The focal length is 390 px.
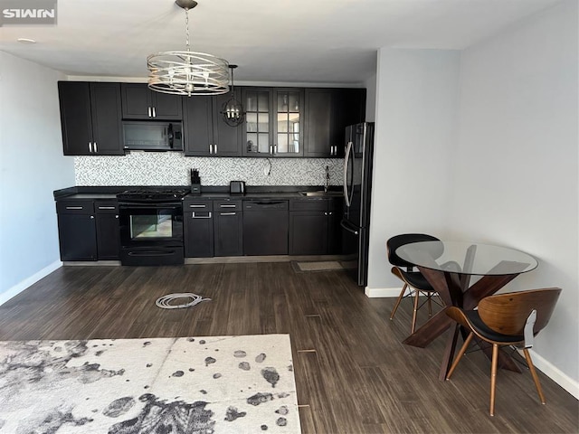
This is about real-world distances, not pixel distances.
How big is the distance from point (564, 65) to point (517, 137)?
1.92 ft

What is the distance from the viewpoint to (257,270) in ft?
16.1

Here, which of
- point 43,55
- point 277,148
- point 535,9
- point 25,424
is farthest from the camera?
point 277,148

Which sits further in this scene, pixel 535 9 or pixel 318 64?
pixel 318 64

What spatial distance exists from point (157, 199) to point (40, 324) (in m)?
2.04

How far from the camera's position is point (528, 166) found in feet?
9.28

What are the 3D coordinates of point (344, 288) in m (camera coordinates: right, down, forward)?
(0.60, 0.79, 4.27)

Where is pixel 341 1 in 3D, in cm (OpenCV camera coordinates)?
(34, -141, 252)

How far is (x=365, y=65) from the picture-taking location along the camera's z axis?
4371 millimetres

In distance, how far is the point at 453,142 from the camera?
386 cm

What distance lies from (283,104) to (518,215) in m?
3.39

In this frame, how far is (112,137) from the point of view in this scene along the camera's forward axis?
5.17m

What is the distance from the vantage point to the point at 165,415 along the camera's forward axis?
2.19 metres

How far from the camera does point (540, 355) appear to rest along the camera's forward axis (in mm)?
2744

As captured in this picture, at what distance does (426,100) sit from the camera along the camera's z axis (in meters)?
3.79

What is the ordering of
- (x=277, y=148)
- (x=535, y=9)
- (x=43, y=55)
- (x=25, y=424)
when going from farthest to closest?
(x=277, y=148)
(x=43, y=55)
(x=535, y=9)
(x=25, y=424)

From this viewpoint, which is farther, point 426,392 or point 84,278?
point 84,278

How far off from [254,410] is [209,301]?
1783 millimetres

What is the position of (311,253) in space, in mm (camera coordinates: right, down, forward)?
(306, 506, 5340)

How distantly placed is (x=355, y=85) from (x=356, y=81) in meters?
0.15

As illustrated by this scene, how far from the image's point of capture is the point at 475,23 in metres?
2.97

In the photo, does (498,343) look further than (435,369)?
No

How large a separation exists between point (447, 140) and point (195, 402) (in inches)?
127
